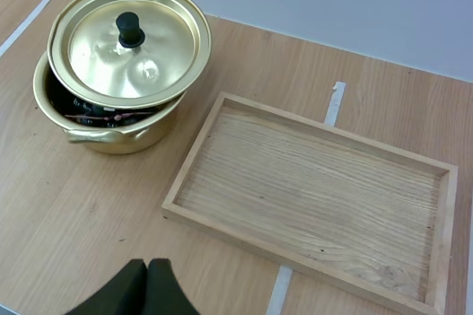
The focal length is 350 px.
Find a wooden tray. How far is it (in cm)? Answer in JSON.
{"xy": [348, 208], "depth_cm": 35.1}
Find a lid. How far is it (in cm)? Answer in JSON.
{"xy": [130, 42], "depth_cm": 34.8}
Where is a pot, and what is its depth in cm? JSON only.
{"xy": [125, 140], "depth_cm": 33.1}
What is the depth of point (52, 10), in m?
0.519
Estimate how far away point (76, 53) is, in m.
0.354
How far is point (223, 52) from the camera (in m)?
0.467
